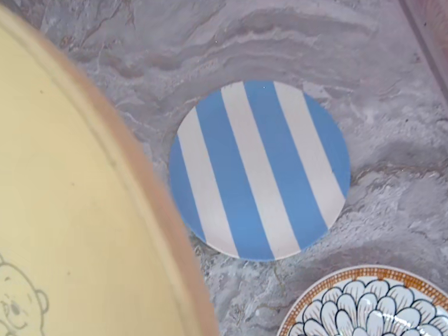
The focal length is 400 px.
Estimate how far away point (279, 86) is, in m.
0.480
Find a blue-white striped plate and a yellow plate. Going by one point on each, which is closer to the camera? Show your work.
Blue-white striped plate: at (260, 152), depth ≈ 46.1 cm
Yellow plate: at (13, 306), depth ≈ 13.9 cm
Comparison: 13.9 < 46.1
Answer: yellow plate
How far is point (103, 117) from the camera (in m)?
0.075
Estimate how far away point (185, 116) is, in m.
0.478
